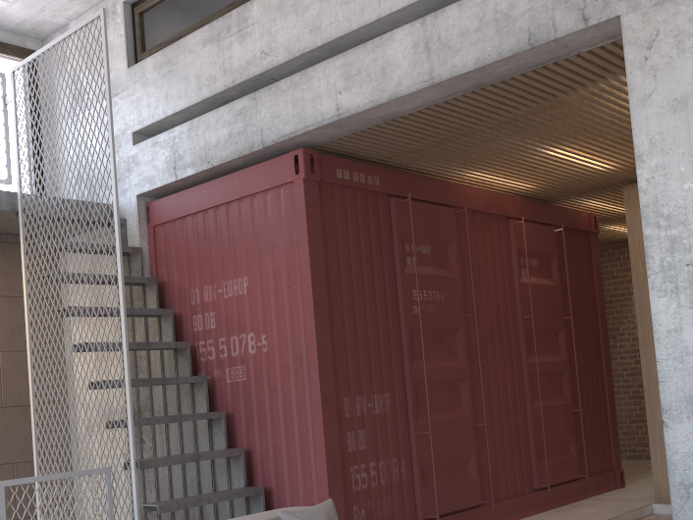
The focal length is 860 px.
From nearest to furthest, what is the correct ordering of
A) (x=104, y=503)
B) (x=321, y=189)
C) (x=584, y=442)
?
(x=104, y=503) → (x=321, y=189) → (x=584, y=442)

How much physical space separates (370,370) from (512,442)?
2148 mm

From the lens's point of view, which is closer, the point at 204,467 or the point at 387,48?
the point at 387,48

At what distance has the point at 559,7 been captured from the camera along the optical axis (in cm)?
500

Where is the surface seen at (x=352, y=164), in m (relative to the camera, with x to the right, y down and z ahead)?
(0.04, -0.73, 6.82)

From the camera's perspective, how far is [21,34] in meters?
8.47

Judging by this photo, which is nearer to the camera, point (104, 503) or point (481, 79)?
point (481, 79)

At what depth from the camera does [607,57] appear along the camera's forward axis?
5377mm

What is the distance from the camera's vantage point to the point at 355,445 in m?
6.34

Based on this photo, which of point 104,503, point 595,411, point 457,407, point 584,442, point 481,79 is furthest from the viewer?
point 595,411

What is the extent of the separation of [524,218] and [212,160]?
345 centimetres

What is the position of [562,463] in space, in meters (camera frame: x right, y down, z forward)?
(2.16, 2.04, 8.60)

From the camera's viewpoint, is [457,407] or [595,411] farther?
[595,411]

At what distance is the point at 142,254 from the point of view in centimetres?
744

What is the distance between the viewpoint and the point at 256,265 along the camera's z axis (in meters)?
6.64

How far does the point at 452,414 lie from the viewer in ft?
23.9

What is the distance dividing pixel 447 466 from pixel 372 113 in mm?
3034

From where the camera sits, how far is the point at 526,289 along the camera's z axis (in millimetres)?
8574

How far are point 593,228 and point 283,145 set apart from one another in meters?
4.75

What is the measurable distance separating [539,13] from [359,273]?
7.89 ft

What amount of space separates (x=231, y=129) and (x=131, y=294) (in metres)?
1.80

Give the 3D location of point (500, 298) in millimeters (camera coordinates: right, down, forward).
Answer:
(1446, 375, 8249)

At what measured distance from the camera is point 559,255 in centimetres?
931
